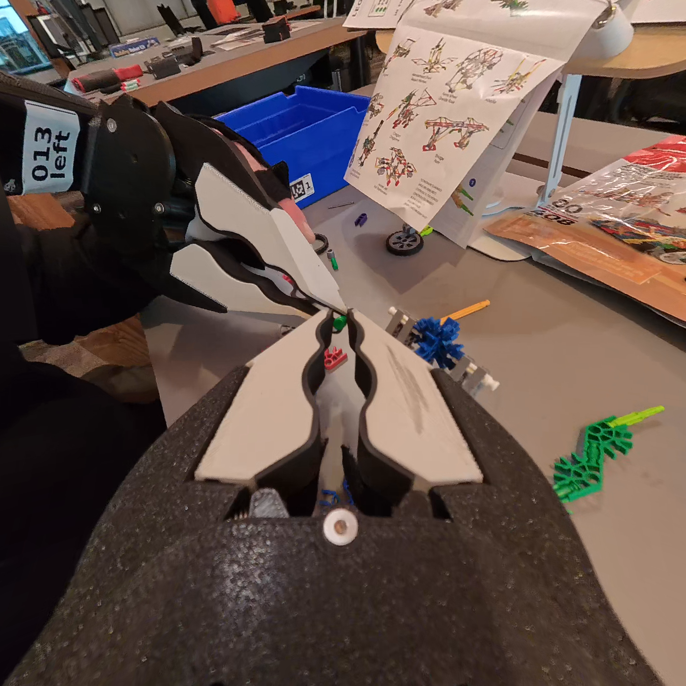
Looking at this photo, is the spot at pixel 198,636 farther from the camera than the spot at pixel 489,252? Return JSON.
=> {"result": false}
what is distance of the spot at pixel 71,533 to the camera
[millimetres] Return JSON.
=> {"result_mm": 189}
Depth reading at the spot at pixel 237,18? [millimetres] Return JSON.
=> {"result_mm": 3517}
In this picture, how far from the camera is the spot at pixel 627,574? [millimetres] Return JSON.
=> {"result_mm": 158}
